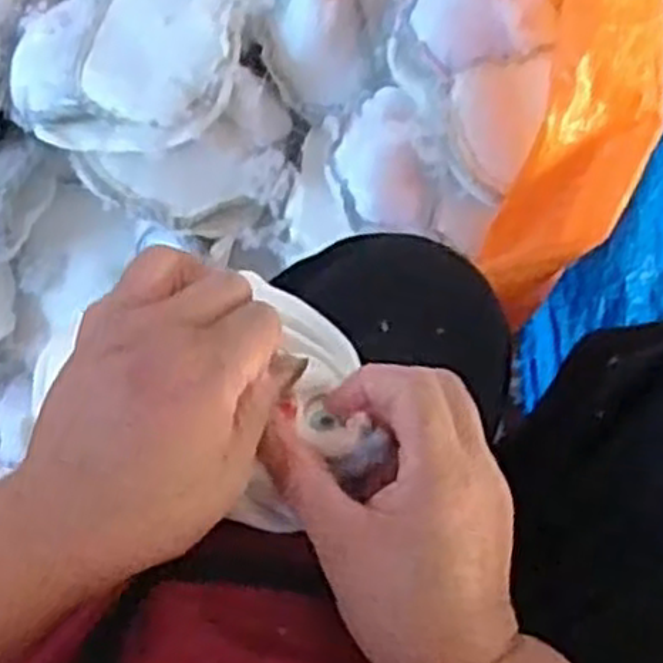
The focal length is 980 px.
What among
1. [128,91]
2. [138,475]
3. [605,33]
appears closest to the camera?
[138,475]

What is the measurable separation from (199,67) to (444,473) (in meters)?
0.414

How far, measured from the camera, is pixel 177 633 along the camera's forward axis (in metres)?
0.385

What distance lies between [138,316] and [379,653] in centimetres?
15.6

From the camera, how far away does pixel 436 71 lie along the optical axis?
2.270ft

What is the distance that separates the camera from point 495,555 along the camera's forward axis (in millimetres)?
373

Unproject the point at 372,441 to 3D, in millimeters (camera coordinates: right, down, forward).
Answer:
(16, 45, 399)

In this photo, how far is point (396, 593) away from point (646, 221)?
568mm

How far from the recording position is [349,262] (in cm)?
49.4

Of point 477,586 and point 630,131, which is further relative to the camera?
point 630,131

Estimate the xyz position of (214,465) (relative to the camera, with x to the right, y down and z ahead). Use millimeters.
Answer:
(-42, 48, 347)

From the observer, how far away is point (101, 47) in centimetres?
68.9

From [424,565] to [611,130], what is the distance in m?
0.351

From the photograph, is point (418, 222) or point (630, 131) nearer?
point (630, 131)

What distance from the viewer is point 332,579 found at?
372 millimetres

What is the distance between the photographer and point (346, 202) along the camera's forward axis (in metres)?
0.690

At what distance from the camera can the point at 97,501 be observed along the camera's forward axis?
1.092 ft

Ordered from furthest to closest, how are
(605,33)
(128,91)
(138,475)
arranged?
(128,91) > (605,33) > (138,475)

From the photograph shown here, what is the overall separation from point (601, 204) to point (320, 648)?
346 millimetres

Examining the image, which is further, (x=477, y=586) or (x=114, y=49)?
(x=114, y=49)

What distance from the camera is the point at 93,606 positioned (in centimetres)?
39.0

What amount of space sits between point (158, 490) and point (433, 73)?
1.461ft

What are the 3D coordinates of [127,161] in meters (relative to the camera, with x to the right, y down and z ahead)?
(-0.144, -0.119, 0.683)
